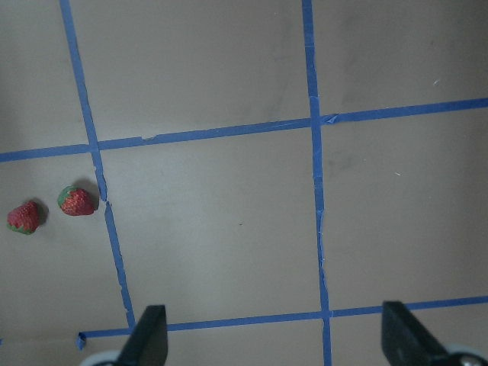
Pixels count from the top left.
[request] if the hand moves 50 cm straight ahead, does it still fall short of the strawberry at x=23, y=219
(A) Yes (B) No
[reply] B
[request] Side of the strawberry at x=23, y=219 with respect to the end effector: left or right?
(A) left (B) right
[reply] A
